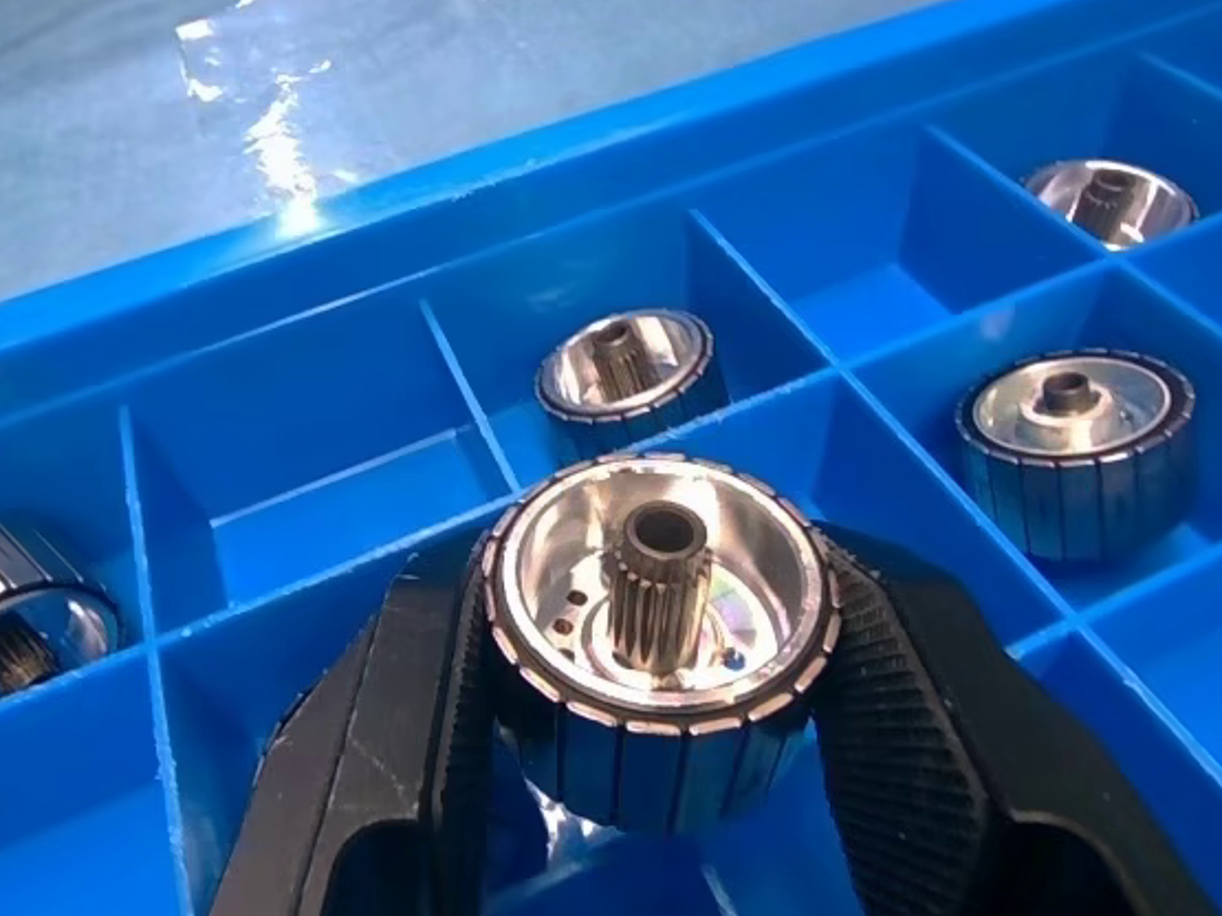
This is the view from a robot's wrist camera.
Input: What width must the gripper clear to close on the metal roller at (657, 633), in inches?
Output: 1.2 in
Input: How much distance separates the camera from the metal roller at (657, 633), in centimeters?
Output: 7.8 cm
